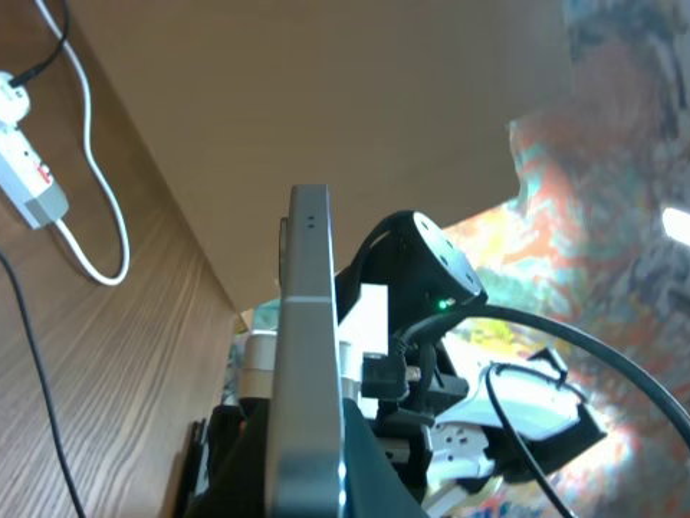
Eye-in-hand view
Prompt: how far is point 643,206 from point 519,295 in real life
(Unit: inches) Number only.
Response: 32.0

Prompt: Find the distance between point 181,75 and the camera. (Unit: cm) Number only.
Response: 80.6

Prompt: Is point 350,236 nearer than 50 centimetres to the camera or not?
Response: No.

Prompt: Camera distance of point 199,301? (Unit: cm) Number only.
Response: 82.2

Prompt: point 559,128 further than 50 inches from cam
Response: Yes.

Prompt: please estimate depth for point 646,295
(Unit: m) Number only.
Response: 2.988

